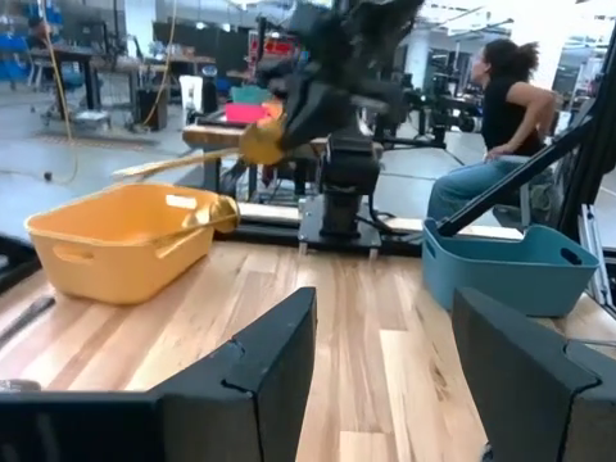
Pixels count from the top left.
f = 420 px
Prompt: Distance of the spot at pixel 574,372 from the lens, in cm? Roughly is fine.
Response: 6cm

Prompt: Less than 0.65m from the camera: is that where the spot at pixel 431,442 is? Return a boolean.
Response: true

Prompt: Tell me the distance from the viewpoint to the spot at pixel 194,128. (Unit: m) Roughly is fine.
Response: 1.64m

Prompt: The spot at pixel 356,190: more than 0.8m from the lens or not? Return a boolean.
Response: false

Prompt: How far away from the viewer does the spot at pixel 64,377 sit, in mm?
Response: 367mm

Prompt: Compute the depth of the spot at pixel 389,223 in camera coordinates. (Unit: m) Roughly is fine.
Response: 0.74m

